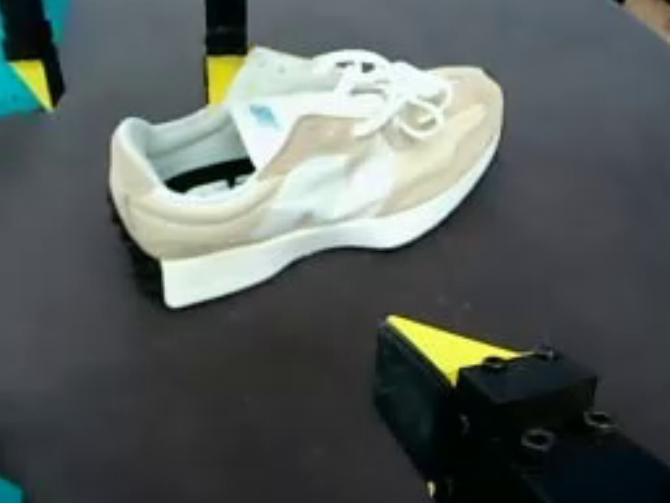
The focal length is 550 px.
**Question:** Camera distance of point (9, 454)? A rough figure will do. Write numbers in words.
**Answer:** twenty-nine centimetres

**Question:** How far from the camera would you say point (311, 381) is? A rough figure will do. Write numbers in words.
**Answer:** thirty-three centimetres

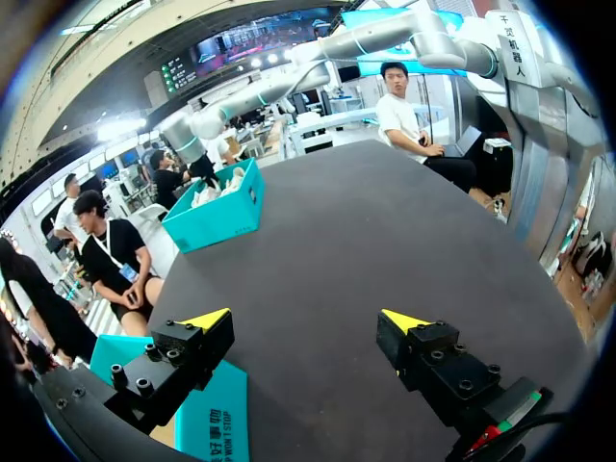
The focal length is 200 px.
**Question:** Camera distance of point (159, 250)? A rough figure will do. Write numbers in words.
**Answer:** two hundred forty-nine centimetres

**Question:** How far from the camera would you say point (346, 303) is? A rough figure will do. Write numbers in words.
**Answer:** thirty-four centimetres

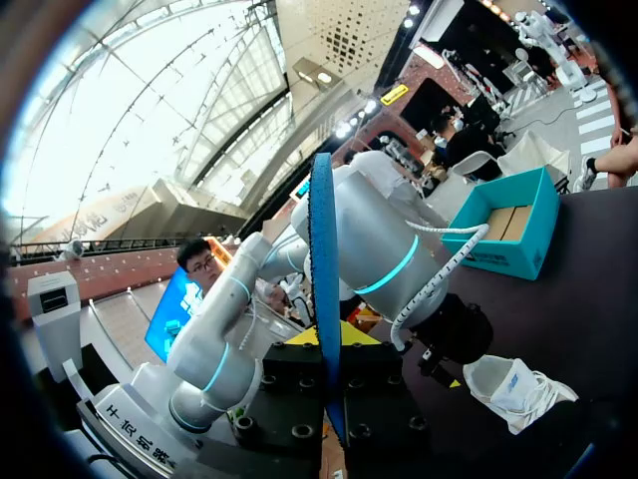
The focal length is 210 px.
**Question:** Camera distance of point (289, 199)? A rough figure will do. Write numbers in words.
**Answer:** seven hundred thirty centimetres

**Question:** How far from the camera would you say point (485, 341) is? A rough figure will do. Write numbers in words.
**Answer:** eighteen centimetres

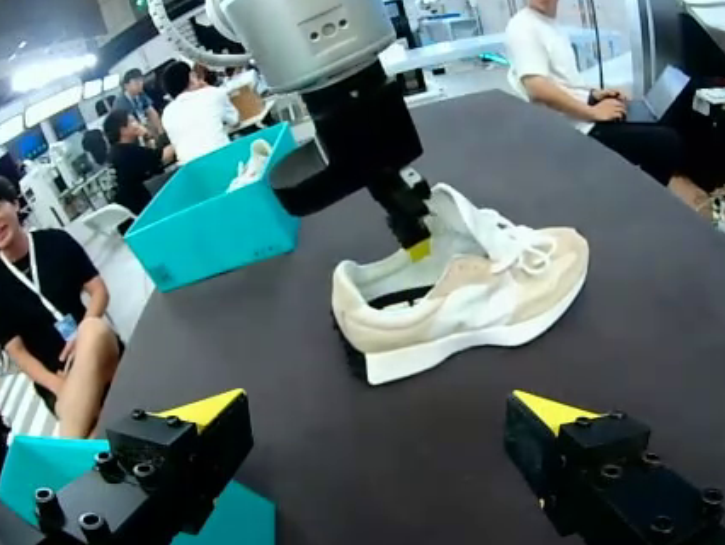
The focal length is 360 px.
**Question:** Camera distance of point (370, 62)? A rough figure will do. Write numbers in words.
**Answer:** twenty centimetres

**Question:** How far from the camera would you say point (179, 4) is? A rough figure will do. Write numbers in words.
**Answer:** four hundred eighty-eight centimetres

